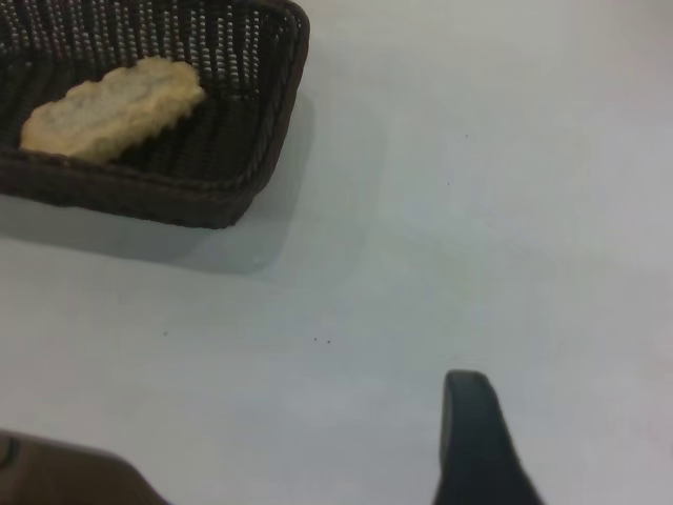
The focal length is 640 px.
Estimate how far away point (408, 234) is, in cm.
51.0
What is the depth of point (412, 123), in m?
0.570
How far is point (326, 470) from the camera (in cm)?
41.6
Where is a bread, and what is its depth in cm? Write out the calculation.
Position in the image: (109, 105)
Endpoints: (94, 82), (127, 147)
Size in pixels = √((127 - 94)² + (147 - 82)²) = 73 px
Real size ≈ 6.1 cm
Distance from the camera = focal length × real size / size in pixels = 640 × 6.1 / 73 = 53.5 cm
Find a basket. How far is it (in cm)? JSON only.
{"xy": [263, 127], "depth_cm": 43.8}
